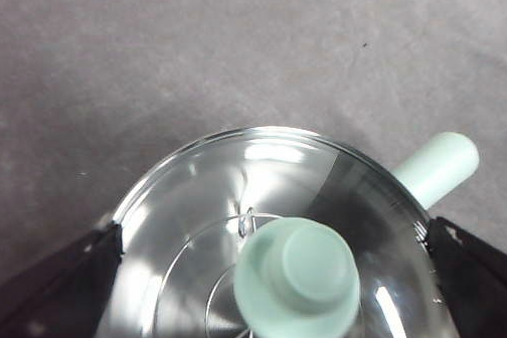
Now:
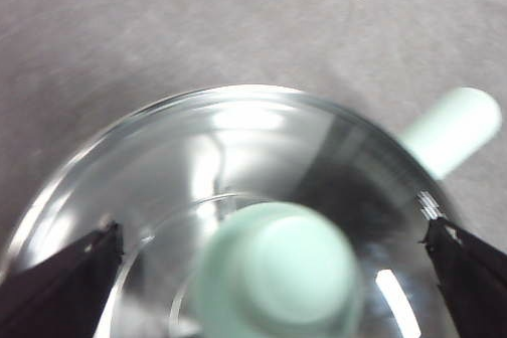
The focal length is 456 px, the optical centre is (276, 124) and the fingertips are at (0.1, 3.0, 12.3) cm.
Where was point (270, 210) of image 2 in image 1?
[293, 222]
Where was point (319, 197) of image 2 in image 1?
[327, 216]
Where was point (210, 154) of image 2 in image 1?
[239, 180]
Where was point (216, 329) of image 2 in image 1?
[256, 306]
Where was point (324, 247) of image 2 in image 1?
[336, 248]
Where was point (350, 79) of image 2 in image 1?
[354, 119]
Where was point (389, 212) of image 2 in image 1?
[384, 233]
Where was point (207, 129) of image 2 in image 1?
[241, 160]
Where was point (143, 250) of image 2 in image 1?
[184, 255]
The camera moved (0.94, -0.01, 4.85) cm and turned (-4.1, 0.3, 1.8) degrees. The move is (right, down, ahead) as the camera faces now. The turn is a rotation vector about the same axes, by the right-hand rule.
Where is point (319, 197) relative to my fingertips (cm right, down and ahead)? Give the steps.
In image 1: (327, 216)
Lens distortion: small
With the camera's turn undone = (327, 216) rotated by (4.1, -0.3, -1.8) degrees = (326, 181)
Shift in y = 181 − 197 = -16 px
Pixels from centre = 181 − 124 = 57 px
Depth = (focal length × move down − pixels from centre × move ahead) ÷ shift = (456 × (-0.01) − 57 × 4.85) ÷ (-16) = (-4.56 − 276.45) ÷ (-16) = -281.01 ÷ (-16) = 17.6 cm
Right of the camera = (x − centre x) × depth ÷ focal length = (319 − 276) × 17.6 ÷ 456 = 1.7 cm
Down from the camera = (y − centre y) × depth ÷ focal length = (197 − 124) × 17.6 ÷ 456 = 2.8 cm
Offset = (right, down, depth) − fingertips = (1.7, 2.8, 17.6) − (0.1, 3.0, 12.3) = (1.6, -0.2, 5.3) cm
If I closed now, would that point be between the fingertips? no
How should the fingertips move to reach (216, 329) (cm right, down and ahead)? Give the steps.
In image 1: (256, 306)
Lens distortion: small
With the camera's turn undone = (256, 306) rotated by (4.1, -0.3, -1.8) degrees = (259, 270)
Shift in y = 270 − 329 = -59 px
Pixels from centre = 270 − 124 = 146 px
Depth = (focal length × move down − pixels from centre × move ahead) ÷ shift = (456 × (-0.01) − 146 × 4.85) ÷ (-59) = (-4.56 − 708.1) ÷ (-59) = -712.66 ÷ (-59) = 12.1 cm
Right of the camera = (x − centre x) × depth ÷ focal length = (216 − 276) × 12.1 ÷ 456 = -1.6 cm
Down from the camera = (y − centre y) × depth ÷ focal length = (329 − 124) × 12.1 ÷ 456 = 5.4 cm
Offset = (right, down, depth) − fingertips = (-1.6, 5.4, 12.1) − (0.1, 3.0, 12.3) = (-1.7, 2.4, -0.2) cm
If I closed now, would that point be between the fingertips? no
